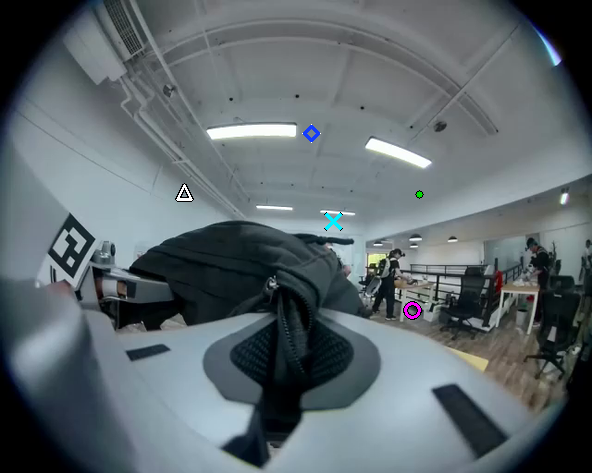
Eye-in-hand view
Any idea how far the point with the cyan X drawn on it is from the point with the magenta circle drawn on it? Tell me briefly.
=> Straight line: 4.05 meters.
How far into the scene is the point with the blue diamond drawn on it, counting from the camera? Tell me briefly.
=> That's 2.41 meters.
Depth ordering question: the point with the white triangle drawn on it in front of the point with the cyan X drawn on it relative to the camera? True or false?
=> True.
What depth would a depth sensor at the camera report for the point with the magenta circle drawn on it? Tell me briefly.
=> Around 2.62 meters.
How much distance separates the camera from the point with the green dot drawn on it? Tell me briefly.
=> Depth: 2.90 meters.
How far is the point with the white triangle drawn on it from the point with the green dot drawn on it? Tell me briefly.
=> Looks like 5.81 meters.
